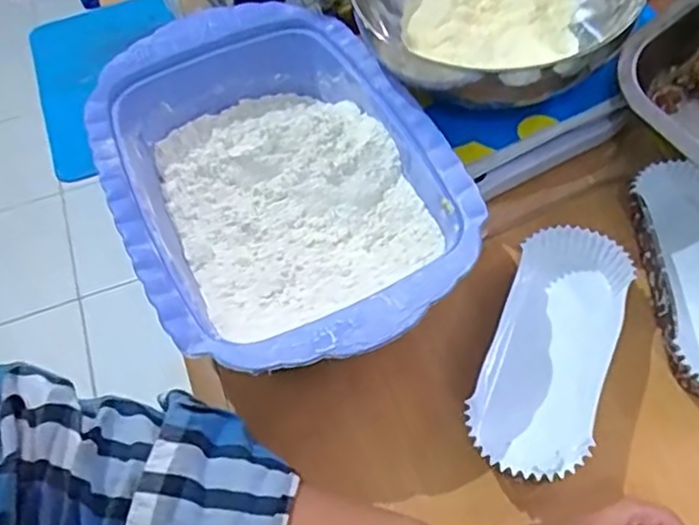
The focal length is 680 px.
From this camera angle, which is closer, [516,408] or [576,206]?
[516,408]

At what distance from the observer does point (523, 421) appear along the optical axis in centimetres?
35.1

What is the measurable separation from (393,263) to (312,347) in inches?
3.66

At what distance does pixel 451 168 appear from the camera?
0.371 meters

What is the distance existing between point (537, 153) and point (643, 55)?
0.085 meters

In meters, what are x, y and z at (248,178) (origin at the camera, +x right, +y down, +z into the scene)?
(-0.063, -0.053, 0.433)

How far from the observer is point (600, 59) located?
1.208ft

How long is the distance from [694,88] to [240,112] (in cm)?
29.9

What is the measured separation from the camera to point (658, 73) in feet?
1.368

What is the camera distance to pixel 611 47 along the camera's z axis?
363 mm

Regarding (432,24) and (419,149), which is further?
(432,24)

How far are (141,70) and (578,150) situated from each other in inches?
11.25

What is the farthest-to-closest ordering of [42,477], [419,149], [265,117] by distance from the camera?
1. [265,117]
2. [419,149]
3. [42,477]

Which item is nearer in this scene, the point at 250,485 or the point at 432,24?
the point at 250,485

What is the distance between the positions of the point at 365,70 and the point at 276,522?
0.271 m

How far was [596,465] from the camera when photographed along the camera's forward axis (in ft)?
1.082

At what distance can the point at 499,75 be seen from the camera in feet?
1.188

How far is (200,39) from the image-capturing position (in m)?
0.447

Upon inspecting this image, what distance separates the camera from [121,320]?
137.5cm

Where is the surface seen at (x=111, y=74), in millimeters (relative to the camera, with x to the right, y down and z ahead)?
(-148, -117, 432)

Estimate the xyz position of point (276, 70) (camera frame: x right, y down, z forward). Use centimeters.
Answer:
(-5.0, -13.3, 47.3)

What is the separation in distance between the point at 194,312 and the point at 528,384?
18.0 cm

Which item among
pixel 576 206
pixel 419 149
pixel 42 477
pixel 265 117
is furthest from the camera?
pixel 265 117
